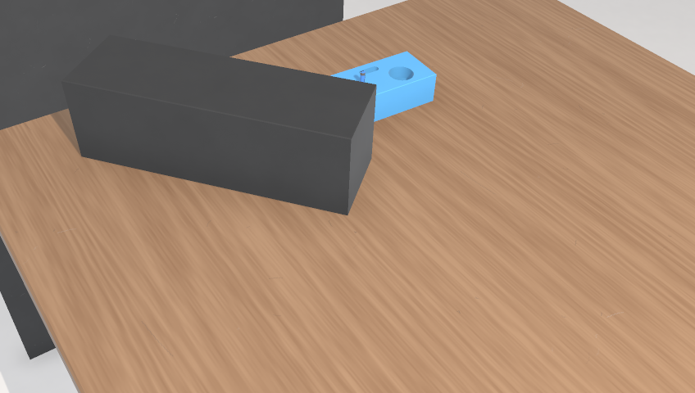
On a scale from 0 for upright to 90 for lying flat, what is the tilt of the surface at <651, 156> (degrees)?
90 deg.

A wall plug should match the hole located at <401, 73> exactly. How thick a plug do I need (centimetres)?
2.4 cm.

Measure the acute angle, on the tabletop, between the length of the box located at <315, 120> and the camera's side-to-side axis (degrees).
16 deg.

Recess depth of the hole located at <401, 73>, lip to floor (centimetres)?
1.2 cm.

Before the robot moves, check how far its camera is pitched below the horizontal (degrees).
42 deg.

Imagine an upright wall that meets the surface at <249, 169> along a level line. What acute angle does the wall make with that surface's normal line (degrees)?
90 deg.

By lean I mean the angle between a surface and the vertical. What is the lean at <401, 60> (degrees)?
90 deg.

